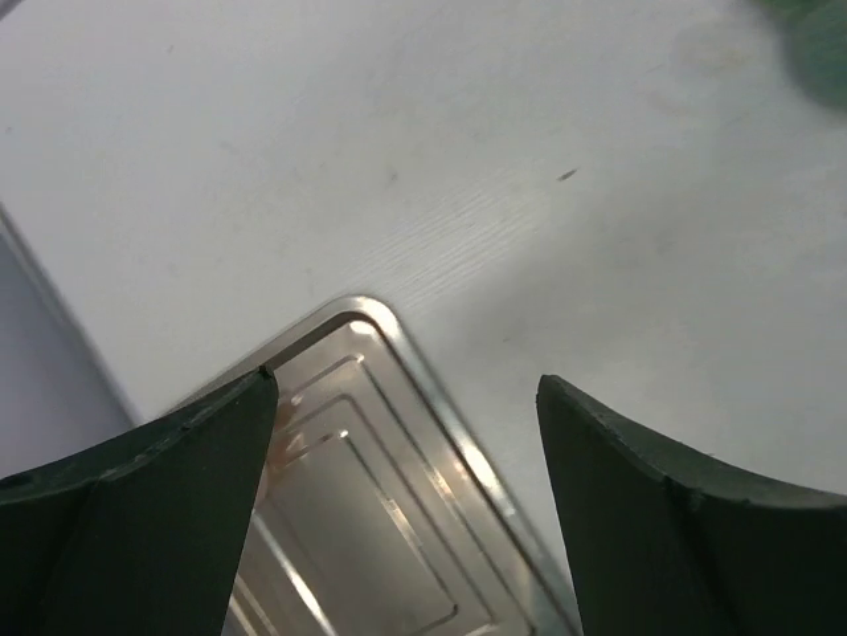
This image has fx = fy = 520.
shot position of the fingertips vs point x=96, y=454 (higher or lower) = higher
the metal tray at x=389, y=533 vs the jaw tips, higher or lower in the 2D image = lower
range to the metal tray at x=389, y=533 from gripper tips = 30 cm
